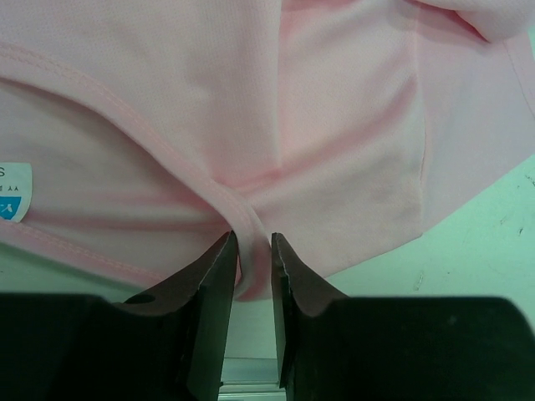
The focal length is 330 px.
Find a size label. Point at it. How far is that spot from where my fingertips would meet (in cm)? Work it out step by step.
Where the fingertips would meet: at (253, 242), depth ≈ 14.9 cm
Size label: at (15, 175), depth ≈ 13.5 cm
Ahead = object depth - fingertip depth = 13.5 - 14.9 = -1.4 cm
Right of the fingertips ≈ -9.9 cm
Down from the fingertips ≈ -2.9 cm
Straight-line distance = sqrt(ahead^2 + right^2 + down^2) = sqrt((-1.4)^2 + (-9.9)^2 + (-2.9)^2) = 10.4 cm
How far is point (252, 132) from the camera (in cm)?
15.8
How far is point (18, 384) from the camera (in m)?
0.03
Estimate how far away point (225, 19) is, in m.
0.15
